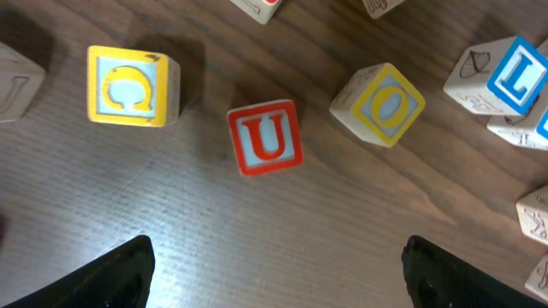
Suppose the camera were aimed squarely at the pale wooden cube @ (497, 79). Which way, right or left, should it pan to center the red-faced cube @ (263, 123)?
left
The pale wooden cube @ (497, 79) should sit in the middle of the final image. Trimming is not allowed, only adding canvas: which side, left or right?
right
